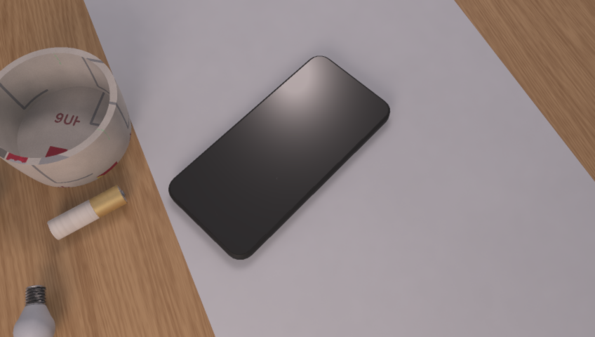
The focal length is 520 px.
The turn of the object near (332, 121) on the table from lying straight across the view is 46 degrees.
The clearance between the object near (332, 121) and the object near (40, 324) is 4 in.
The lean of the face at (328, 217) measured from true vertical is 90 degrees.
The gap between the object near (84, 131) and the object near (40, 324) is 3 in.
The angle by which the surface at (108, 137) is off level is 88 degrees.
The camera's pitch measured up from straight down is 25 degrees.
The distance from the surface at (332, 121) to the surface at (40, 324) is 9 in.
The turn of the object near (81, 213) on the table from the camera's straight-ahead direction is 58 degrees.
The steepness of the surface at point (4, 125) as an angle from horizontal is 85 degrees.
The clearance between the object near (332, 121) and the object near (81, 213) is 1 in.
